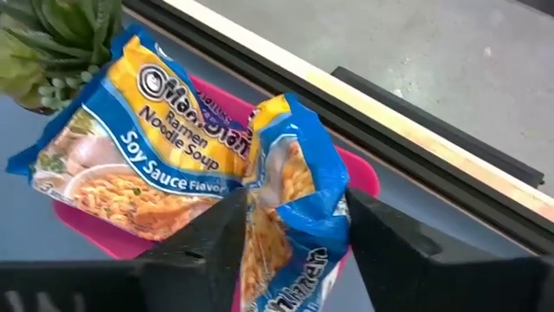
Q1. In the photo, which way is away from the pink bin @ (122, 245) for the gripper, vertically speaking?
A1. up

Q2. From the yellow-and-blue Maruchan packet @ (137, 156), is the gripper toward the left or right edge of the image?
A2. right

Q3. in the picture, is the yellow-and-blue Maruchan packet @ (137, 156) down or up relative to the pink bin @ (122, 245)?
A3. up

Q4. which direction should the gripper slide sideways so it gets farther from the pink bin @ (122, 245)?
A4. right

